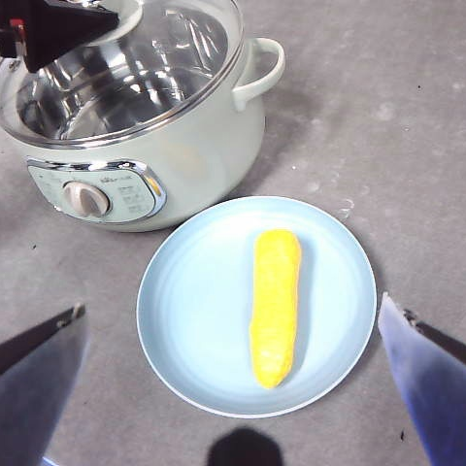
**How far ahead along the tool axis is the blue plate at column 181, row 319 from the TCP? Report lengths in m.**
Still 0.209 meters.

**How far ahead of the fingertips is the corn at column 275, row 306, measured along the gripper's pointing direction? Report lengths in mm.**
Approx. 179 millimeters.

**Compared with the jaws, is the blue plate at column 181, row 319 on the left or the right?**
Left, I think.

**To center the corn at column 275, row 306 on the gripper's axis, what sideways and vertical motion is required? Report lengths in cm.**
The sideways and vertical offset from the gripper's axis to the corn at column 275, row 306 is 2.9 centimeters to the right and 10.4 centimeters down.

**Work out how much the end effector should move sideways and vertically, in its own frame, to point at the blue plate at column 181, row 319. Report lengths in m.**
The sideways and vertical offset from the gripper's axis to the blue plate at column 181, row 319 is 0.048 meters to the left and 0.135 meters down.

